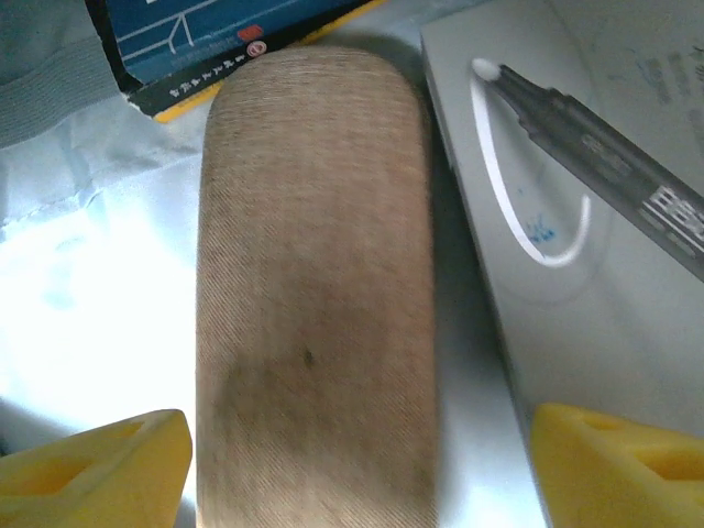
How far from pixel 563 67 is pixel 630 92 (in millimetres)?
16

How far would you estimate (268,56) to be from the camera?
11.3 cm

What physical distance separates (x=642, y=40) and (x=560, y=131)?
0.030m

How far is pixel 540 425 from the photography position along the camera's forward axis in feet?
0.289

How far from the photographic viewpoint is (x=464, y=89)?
0.353 ft

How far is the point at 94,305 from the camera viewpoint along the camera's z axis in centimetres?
14.6

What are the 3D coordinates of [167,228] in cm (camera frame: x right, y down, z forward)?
(-6.3, -1.2, 14.5)

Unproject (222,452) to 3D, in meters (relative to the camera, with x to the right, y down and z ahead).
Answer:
(-0.031, 0.044, 0.099)

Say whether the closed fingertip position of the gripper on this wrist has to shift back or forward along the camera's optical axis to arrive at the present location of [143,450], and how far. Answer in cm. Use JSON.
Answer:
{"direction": "back", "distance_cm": 1.9}

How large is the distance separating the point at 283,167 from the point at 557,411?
0.263ft

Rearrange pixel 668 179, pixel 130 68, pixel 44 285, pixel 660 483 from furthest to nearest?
pixel 44 285, pixel 130 68, pixel 668 179, pixel 660 483

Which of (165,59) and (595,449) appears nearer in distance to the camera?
(595,449)

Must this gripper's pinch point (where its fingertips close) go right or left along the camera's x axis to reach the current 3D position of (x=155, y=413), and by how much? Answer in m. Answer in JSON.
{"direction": "left", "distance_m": 0.042}

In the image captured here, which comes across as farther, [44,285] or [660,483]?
[44,285]

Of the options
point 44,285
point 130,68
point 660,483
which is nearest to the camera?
point 660,483

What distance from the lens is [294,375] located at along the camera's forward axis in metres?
0.097

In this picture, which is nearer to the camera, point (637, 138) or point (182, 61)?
point (637, 138)

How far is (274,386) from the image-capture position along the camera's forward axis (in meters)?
0.098

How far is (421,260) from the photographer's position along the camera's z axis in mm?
103

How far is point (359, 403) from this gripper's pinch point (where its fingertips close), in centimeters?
0.5

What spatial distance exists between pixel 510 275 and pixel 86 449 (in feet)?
0.301

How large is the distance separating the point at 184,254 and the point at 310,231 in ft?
0.211

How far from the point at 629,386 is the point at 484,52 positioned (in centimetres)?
8.6

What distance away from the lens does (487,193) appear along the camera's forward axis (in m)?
0.104

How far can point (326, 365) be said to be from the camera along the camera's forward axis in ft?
0.317

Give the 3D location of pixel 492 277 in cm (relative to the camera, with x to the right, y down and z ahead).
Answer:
(3.2, 0.3, 10.2)

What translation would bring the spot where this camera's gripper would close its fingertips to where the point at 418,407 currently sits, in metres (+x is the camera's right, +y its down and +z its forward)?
(0.013, -0.003, 0.004)
